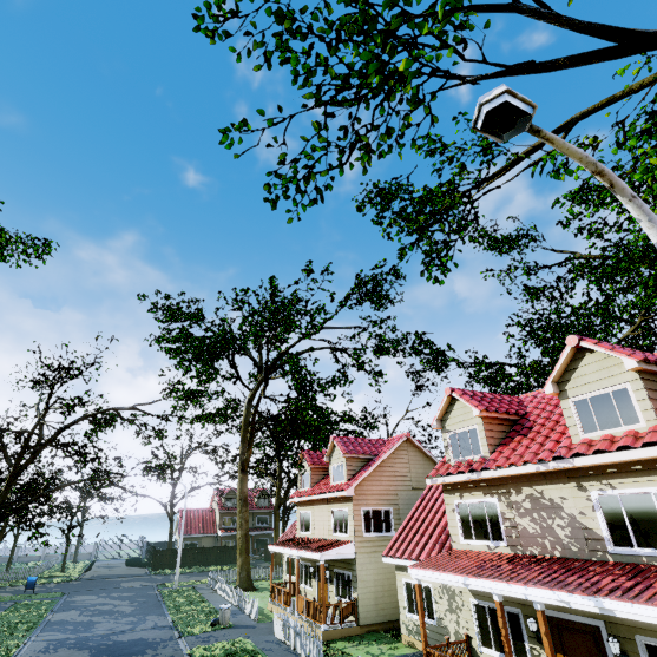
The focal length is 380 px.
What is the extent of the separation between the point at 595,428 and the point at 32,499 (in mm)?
23142

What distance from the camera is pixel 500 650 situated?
11.4 meters

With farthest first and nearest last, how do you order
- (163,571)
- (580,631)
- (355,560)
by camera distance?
(163,571), (355,560), (580,631)

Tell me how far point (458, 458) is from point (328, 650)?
10016 mm

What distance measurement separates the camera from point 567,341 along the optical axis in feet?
35.8

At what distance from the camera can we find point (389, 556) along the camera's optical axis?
17.3 m

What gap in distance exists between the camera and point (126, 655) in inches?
629

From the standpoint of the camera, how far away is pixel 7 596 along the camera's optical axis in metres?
29.1

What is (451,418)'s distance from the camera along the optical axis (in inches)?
584

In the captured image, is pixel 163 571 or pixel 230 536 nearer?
pixel 163 571

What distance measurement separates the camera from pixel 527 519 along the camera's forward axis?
37.3 feet

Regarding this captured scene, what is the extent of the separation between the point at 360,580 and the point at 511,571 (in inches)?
430

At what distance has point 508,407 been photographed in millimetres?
14263

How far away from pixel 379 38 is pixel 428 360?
98.3ft

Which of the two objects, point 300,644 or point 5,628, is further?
point 5,628

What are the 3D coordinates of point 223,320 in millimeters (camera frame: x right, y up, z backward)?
(-9581, 657, -33930)

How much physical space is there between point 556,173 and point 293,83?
5222 mm

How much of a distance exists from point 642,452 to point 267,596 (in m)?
27.1

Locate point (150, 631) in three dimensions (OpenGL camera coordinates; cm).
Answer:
(-951, -1619, -1941)

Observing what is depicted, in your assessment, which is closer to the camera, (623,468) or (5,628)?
(623,468)

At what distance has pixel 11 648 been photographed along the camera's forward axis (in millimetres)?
17090

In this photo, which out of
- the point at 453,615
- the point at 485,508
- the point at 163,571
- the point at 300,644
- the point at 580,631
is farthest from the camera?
the point at 163,571

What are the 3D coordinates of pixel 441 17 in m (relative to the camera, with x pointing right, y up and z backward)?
(1.05, 2.91, -3.64)
